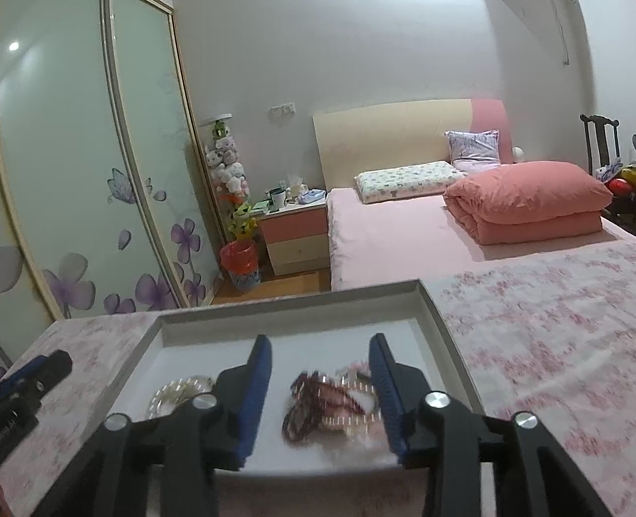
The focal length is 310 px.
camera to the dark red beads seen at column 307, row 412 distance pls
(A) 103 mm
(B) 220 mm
B
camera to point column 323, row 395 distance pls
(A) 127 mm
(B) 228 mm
B
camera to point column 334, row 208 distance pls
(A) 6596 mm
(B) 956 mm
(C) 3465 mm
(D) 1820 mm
D
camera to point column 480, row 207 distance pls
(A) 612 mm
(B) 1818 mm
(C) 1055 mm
C
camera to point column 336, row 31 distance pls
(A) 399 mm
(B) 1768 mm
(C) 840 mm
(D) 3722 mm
B
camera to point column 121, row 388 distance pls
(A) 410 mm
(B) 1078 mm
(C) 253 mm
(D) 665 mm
C
